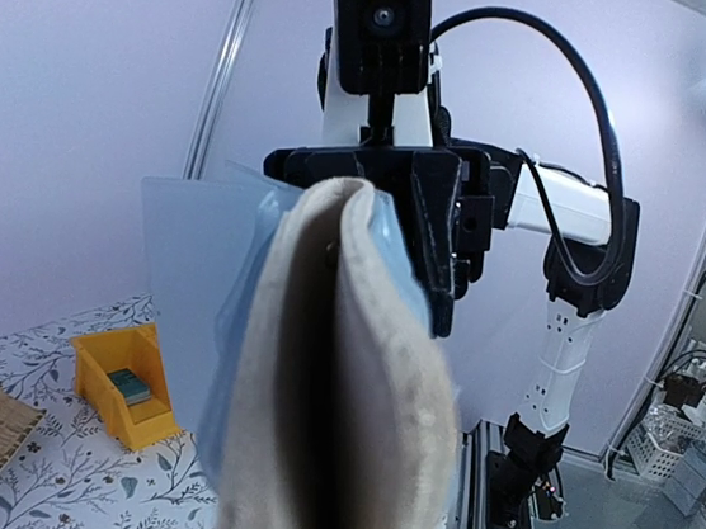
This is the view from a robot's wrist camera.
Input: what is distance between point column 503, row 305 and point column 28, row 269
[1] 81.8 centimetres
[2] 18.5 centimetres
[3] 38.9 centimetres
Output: [1] 81.8 centimetres
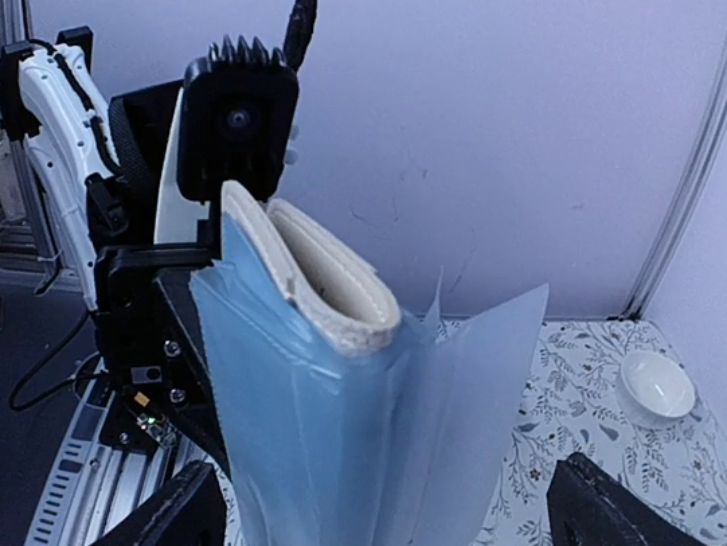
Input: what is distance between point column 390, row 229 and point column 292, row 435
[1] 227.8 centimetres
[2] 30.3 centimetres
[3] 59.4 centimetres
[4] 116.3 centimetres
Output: [3] 59.4 centimetres
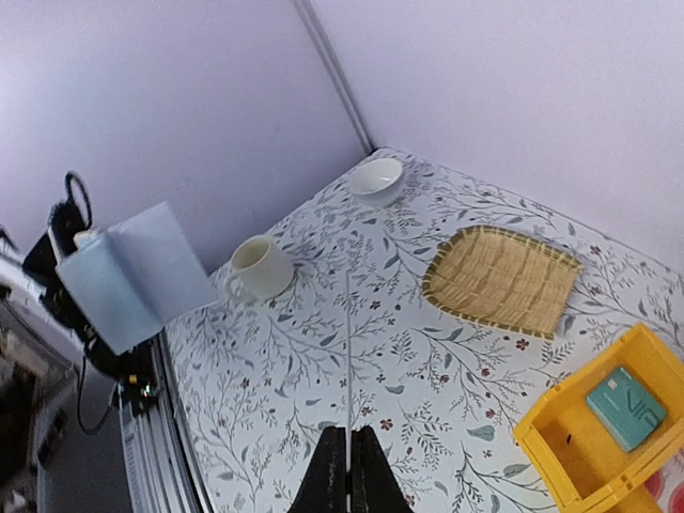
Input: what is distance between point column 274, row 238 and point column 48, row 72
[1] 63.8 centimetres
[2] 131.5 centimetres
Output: [1] 63.8 centimetres
